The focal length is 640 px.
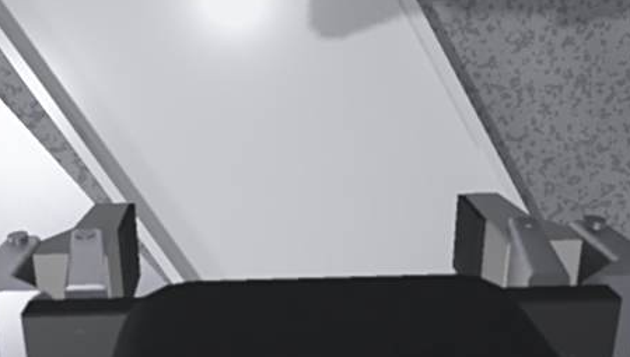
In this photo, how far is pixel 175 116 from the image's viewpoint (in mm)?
320

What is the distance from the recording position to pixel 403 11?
1.039 feet

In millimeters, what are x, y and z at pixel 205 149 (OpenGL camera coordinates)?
(-57, 15, -328)

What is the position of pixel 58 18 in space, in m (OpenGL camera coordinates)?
(-0.124, 0.077, -0.295)

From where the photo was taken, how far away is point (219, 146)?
0.328 m

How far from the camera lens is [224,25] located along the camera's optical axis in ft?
1.010

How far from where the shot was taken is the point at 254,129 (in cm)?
32.8

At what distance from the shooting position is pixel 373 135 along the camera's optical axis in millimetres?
338

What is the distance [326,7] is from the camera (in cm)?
31.2

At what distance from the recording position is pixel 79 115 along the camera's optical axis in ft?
1.025
